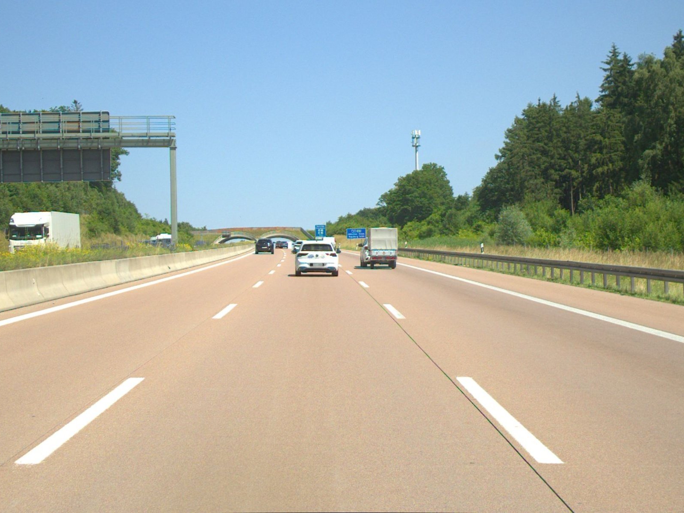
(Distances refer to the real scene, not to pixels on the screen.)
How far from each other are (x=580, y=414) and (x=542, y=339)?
9.24 metres

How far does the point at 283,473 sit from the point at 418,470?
35.1 inches

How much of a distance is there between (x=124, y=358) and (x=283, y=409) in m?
5.77

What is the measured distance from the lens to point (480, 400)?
13778 millimetres

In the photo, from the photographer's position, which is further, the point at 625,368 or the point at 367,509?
the point at 625,368

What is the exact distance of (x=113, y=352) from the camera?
63.0ft

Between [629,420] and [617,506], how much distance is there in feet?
13.1

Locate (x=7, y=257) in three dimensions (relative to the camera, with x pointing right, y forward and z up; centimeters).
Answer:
(-740, 3237, -2)

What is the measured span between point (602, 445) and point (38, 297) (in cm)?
2363

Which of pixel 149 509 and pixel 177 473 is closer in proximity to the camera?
pixel 149 509

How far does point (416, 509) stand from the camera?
8342mm

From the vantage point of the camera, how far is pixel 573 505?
8467 mm

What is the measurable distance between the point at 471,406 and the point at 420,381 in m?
2.34

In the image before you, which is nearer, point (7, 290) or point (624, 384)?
point (624, 384)

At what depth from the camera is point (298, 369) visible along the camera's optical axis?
1691cm

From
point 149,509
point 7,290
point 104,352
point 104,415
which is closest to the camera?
point 149,509

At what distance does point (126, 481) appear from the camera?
30.1 feet

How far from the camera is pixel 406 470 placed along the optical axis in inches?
381

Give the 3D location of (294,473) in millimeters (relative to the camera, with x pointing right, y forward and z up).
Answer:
(-309, 9573, -1406)

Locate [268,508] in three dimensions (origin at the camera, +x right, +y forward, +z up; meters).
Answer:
(-0.41, 8.24, -1.41)

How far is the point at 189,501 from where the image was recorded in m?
8.49

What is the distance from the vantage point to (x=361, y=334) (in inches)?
894

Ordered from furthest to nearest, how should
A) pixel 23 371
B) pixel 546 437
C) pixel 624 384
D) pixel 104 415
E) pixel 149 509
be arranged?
pixel 23 371 > pixel 624 384 > pixel 104 415 > pixel 546 437 > pixel 149 509
